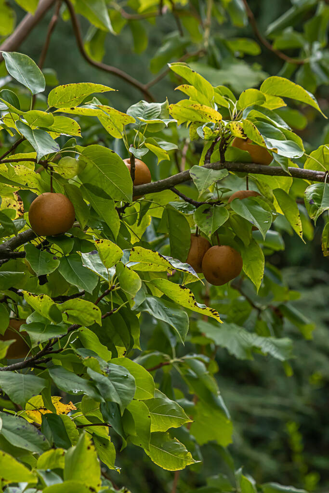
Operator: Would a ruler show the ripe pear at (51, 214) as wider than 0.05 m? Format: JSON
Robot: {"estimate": true}
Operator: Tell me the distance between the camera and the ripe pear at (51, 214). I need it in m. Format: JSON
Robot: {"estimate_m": 1.191}
